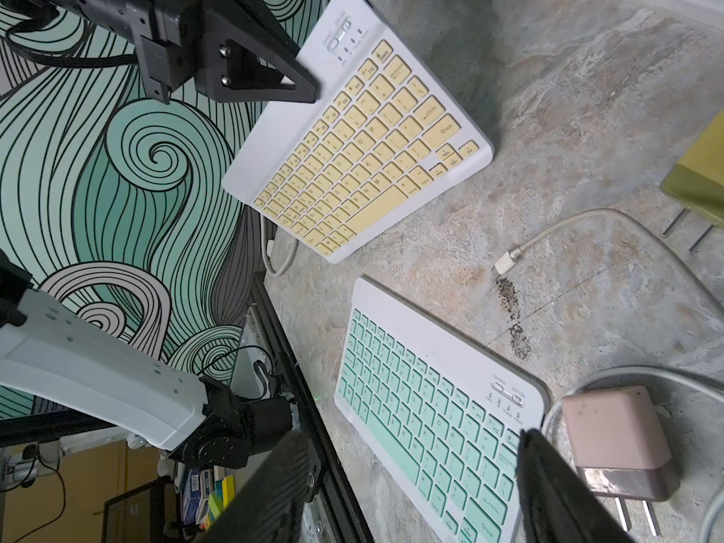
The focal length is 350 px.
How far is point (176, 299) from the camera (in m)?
0.675
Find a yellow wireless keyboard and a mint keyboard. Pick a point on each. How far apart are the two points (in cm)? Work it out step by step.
Yellow wireless keyboard: pixel (387, 142), depth ≈ 28.2 cm
Mint keyboard: pixel (449, 446), depth ≈ 28.0 cm
Gap in the image plane ≈ 23.2 cm
Depth gap = 28.2 - 28.0 = 0.2 cm
Total distance = √(gap in the image plane² + depth gap²) = √(23.2² + 0.2²) = 23.2 cm
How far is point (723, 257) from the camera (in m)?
0.166
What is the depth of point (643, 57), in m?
0.197
